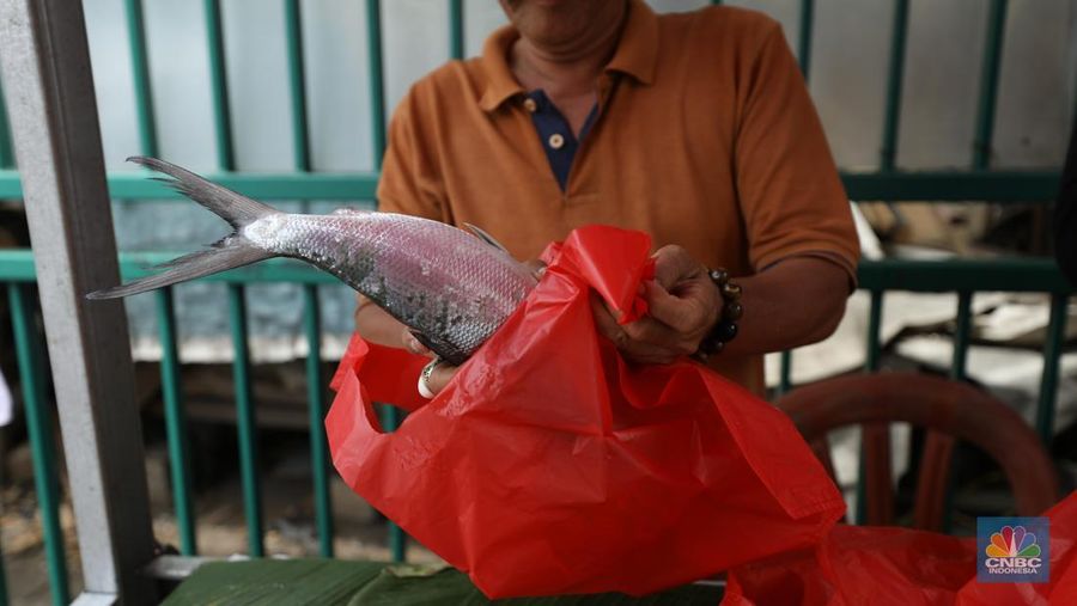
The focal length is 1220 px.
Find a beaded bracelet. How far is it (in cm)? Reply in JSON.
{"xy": [724, 319], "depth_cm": 99.3}
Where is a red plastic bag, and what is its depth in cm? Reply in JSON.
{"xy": [580, 450], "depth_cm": 85.2}
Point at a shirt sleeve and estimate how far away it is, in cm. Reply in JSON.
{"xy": [788, 166], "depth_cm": 118.4}
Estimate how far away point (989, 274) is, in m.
1.543
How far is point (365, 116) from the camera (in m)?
1.740
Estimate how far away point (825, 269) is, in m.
1.149
